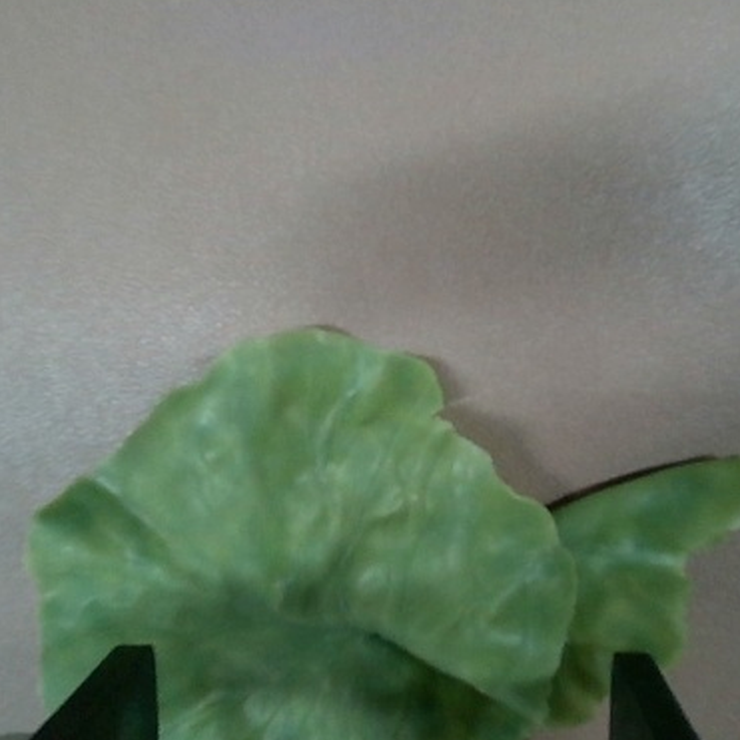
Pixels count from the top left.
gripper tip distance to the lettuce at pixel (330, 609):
0.9 in
